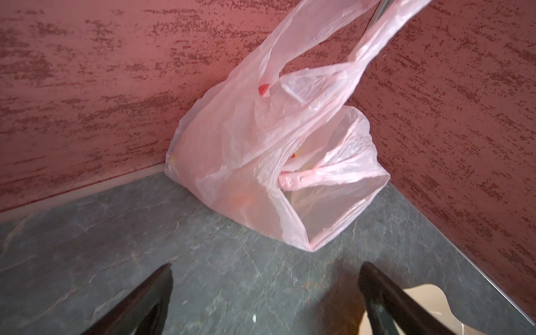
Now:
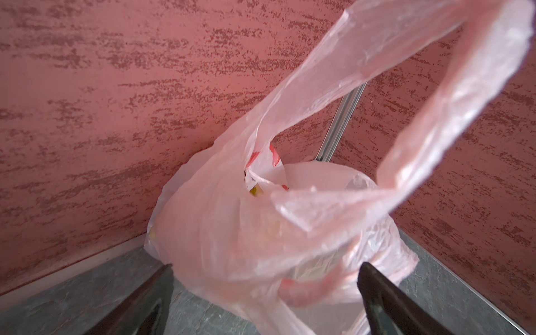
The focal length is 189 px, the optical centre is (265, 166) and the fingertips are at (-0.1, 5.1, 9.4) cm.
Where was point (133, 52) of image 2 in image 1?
out of view
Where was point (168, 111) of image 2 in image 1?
[186, 44]
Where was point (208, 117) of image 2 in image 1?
[221, 55]
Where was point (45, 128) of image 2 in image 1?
[84, 47]
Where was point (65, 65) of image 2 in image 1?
out of view
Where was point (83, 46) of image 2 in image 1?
out of view
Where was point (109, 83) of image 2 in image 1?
[136, 8]
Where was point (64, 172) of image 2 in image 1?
[99, 93]
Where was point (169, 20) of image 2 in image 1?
out of view
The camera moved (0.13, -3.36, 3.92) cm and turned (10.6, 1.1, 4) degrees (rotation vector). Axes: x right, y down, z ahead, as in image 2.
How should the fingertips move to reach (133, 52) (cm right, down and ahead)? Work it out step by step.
Same point in image 1: out of view, so can't triangulate
Estimated depth ≈ 18.7 cm
Right of the camera ≈ -13.2 cm
Down from the camera ≈ -10.5 cm
From the fingertips = (right, down, depth) - fingertips = (-13.2, -10.5, 18.7) - (-0.1, 5.1, 9.4) = (-13.1, -15.6, 9.3) cm
If I closed now, would that point be between the fingertips? no
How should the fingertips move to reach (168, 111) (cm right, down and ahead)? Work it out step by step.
Same point in image 1: (186, 44)
Lens distortion: small, but non-square pixels can throw off triangulation
Estimated depth ≈ 24.2 cm
Right of the camera ≈ -12.5 cm
Down from the camera ≈ -6.5 cm
From the fingertips = (right, down, depth) - fingertips = (-12.5, -6.5, 24.2) - (-0.1, 5.1, 9.4) = (-12.4, -11.6, 14.8) cm
If I closed now, would that point be between the fingertips? no
